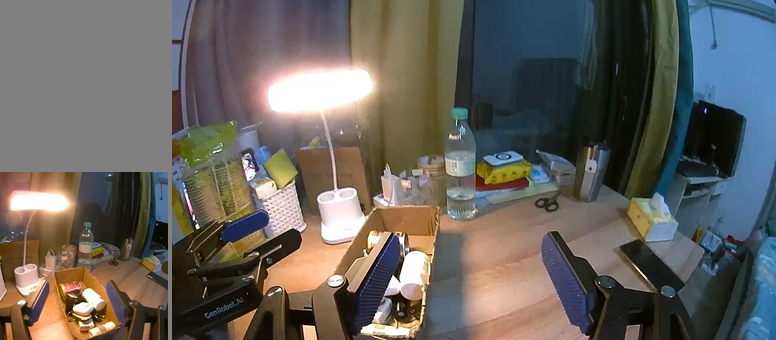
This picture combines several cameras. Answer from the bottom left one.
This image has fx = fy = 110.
[request] Please determine how far apart the spot at (44, 318) and the cardboard box at pixel (107, 307) are. Report lengths in mm. No need to be exact. Say it as you would aloud.
[reply] One hundred seventy-nine millimetres.
[request] Could you figure out which of the spot at (111, 282) and the spot at (104, 314) is farther away?
[reply] The spot at (104, 314).
[request] The spot at (46, 174) nearer to the lens than the cardboard box at pixel (107, 307)?
[reply] No.
[request] Taking depth into account, what's the distance between the spot at (138, 254) and the spot at (104, 314) in mm? No need to be exact. Say it as you would aloud.
[reply] One thousand one hundred forty-six millimetres.
[request] how much deeper in the frame is the spot at (138, 254) than the spot at (52, 329)
Report lengths in mm. No need to be exact. Say it as you would aloud.
[reply] Nine hundred ninety-six millimetres.
